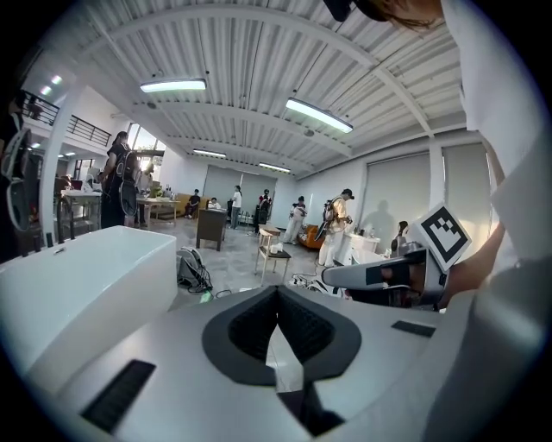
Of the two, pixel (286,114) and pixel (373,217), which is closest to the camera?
pixel (286,114)
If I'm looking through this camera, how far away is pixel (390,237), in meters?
about 2.06 m
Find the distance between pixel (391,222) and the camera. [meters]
about 2.08 m
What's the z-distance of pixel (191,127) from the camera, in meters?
about 2.83 m
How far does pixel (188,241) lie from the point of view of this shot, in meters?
about 2.48 m
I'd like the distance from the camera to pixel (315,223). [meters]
about 4.41 m
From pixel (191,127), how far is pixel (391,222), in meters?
about 5.40 m
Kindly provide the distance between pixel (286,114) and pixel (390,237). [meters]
about 3.17 m
